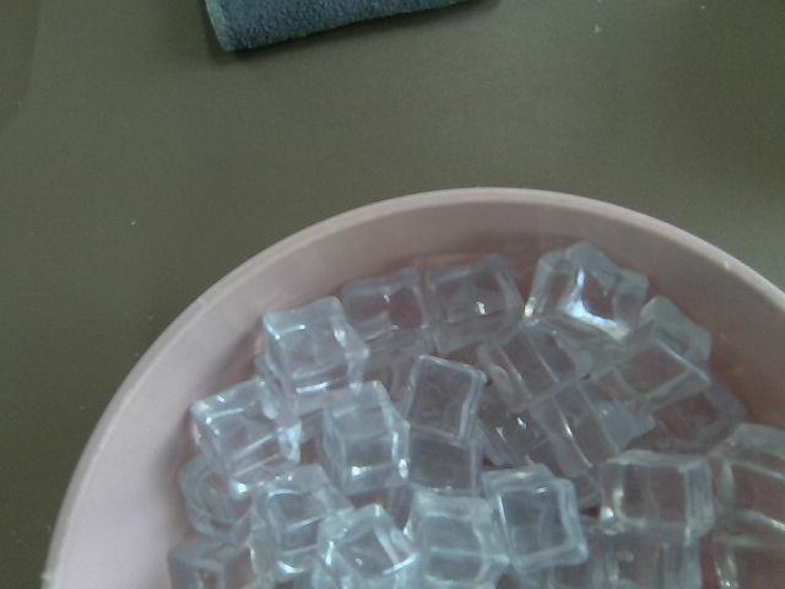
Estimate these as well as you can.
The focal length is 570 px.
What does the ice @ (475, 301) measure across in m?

0.025

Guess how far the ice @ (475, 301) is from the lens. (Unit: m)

0.160

